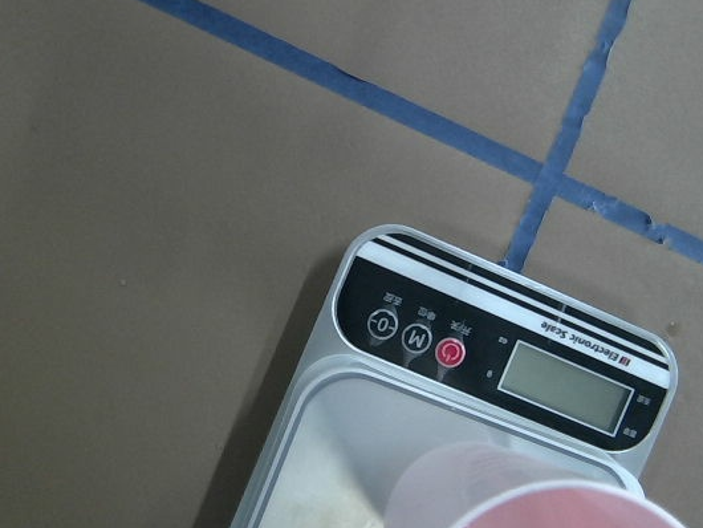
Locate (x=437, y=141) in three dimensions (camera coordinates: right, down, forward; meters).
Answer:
(0.035, -0.051, 0.258)

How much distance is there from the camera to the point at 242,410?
0.252 metres

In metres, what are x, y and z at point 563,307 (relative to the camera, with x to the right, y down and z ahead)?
(0.084, 0.017, 0.245)

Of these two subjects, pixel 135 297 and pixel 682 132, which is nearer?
pixel 135 297

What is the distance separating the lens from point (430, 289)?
239 millimetres

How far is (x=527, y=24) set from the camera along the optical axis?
0.259 meters

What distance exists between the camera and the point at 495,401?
0.242m

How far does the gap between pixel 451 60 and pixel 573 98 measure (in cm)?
5.5

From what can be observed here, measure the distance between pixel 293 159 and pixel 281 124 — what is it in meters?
0.015

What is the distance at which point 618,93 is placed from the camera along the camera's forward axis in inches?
10.42

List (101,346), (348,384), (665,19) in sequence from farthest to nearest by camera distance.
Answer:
(665,19), (101,346), (348,384)

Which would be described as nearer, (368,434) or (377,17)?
(368,434)

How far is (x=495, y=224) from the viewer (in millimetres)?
261

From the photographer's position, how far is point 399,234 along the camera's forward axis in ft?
0.781

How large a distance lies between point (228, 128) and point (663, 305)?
0.201 m

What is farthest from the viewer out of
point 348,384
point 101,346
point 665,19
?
point 665,19

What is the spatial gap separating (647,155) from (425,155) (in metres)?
0.098

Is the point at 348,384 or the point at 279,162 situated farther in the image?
the point at 279,162

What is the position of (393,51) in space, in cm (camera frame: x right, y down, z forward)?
(1.7, -8.7, 25.4)

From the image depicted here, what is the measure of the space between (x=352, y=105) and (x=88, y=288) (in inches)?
5.06

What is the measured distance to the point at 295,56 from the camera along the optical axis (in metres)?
0.250

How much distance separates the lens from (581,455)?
0.232m

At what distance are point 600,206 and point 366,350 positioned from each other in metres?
0.120
